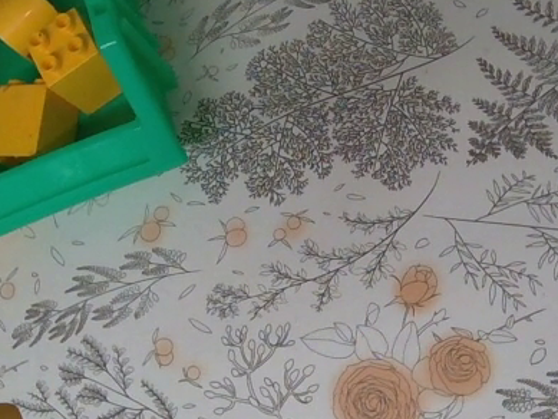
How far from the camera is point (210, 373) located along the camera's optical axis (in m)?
0.275

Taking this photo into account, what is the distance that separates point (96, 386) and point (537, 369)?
21.3cm

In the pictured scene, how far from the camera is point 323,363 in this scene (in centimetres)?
26.3

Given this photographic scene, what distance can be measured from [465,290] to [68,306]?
0.671 feet

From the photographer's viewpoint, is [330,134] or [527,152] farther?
[330,134]

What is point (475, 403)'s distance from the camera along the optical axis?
0.796 ft

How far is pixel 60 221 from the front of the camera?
1.028ft

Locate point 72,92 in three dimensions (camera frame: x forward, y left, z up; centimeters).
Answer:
(29.4, 10.7, 6.0)

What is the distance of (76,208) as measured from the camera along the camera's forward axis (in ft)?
1.025

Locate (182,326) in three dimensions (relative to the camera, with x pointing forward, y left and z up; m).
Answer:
(0.284, 0.048, -0.059)

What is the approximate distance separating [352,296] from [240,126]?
0.106m

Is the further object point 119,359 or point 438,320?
point 119,359

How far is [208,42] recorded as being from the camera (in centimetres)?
31.3

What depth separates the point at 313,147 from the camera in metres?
0.286

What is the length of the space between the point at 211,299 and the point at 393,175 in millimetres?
109

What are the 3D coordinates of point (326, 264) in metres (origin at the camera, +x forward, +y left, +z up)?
(0.272, -0.023, -0.027)

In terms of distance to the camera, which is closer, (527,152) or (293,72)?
(527,152)

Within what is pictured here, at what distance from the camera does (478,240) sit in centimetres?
25.7

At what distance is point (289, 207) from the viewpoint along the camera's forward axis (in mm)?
283

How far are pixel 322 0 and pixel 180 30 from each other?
0.082 metres

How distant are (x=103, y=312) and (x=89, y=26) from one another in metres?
0.147

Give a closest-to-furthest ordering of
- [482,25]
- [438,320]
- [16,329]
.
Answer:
[438,320] → [482,25] → [16,329]

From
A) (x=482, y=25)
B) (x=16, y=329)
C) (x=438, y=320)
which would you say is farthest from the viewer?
(x=16, y=329)
